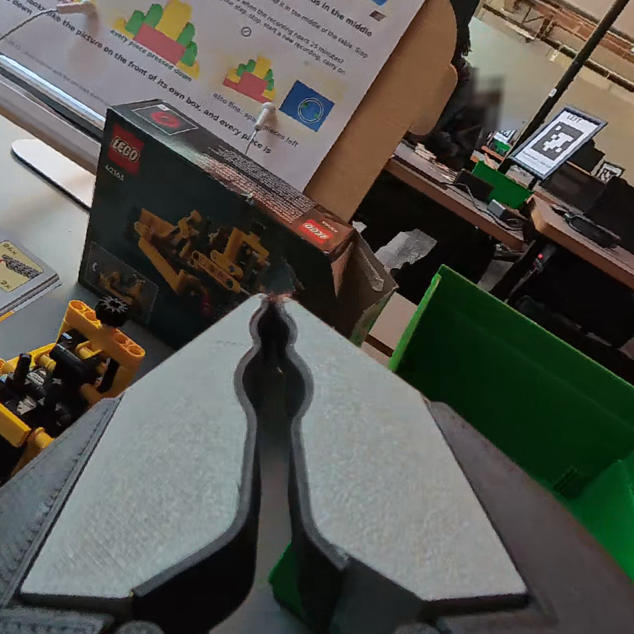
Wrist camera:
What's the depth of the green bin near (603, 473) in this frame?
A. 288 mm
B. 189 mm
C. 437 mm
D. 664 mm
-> C
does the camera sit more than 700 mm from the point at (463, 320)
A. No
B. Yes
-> A
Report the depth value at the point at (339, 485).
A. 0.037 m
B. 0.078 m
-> B
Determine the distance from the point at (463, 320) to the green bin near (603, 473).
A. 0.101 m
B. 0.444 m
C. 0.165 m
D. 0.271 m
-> C
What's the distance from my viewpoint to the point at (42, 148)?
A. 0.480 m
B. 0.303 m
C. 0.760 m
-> A
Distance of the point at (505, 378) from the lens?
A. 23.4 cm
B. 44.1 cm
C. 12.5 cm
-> B
